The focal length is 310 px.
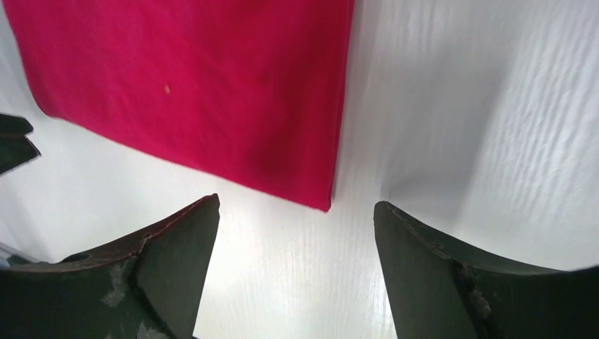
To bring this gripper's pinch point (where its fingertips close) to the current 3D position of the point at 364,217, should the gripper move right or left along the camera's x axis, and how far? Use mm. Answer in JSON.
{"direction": "right", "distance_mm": 37}

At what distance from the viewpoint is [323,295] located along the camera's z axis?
8.08 inches

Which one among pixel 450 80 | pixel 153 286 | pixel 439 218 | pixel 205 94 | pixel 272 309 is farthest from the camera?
pixel 272 309

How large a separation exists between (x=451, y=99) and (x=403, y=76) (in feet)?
0.068

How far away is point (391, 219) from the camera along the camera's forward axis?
0.120 m

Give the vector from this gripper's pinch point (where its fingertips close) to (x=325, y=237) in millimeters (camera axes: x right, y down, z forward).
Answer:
(18, 23, 32)

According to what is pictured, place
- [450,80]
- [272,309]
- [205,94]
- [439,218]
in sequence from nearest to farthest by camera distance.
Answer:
[450,80] < [439,218] < [205,94] < [272,309]

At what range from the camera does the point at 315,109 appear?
14.5 cm

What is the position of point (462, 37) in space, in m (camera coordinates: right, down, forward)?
(0.059, -0.049, 0.111)

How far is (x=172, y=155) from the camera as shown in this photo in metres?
0.205

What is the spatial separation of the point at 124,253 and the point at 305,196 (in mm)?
105

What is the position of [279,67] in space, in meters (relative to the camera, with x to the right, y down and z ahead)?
(-0.010, -0.048, 0.142)

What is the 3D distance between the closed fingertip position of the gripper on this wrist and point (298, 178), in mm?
22

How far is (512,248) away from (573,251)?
2.1 centimetres

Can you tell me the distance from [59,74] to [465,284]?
0.276m

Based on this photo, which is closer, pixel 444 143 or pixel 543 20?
pixel 543 20

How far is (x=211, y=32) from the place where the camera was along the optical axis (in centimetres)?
15.0

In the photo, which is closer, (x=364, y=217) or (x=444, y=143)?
(x=444, y=143)

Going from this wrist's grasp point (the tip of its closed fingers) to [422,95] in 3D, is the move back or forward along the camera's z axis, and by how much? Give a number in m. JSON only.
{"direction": "back", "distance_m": 0.025}

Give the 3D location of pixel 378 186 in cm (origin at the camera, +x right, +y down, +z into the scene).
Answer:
(3.9, 0.8, 15.2)

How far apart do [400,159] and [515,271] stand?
0.084 metres

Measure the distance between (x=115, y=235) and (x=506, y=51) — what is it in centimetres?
33.6

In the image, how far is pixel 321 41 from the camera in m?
0.130

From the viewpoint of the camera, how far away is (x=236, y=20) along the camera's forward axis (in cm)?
14.1

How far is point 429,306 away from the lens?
0.085m

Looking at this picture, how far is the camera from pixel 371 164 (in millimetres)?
148
